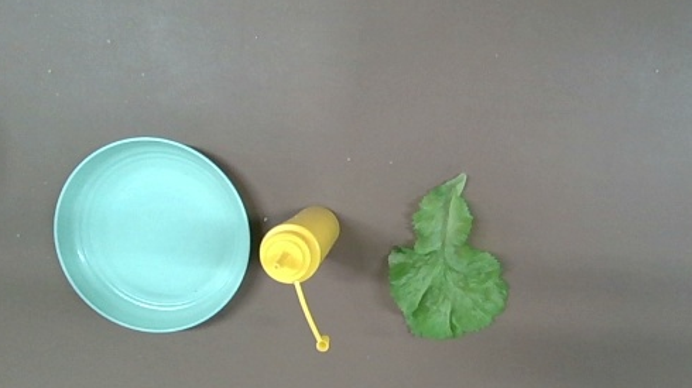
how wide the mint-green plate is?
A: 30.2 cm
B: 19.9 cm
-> B
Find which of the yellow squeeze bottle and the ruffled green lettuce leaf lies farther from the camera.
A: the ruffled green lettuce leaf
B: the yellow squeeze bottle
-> A
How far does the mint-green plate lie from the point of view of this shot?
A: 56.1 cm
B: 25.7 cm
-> A
